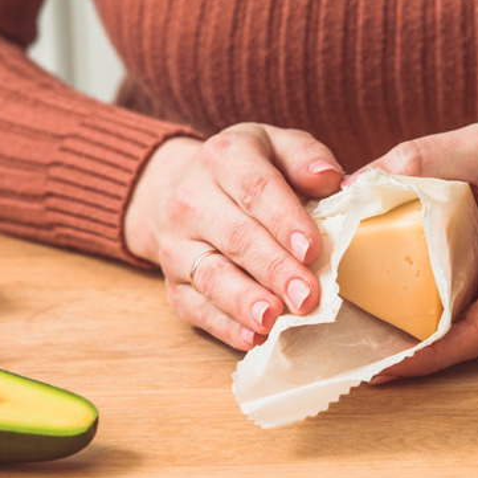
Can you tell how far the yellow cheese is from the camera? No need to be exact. Around 79 cm.
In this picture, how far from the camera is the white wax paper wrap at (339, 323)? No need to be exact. Around 81 cm.
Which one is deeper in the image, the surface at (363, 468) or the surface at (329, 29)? The surface at (329, 29).
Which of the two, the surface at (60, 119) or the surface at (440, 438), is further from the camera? The surface at (60, 119).
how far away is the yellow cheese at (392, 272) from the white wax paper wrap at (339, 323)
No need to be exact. Around 4 cm.
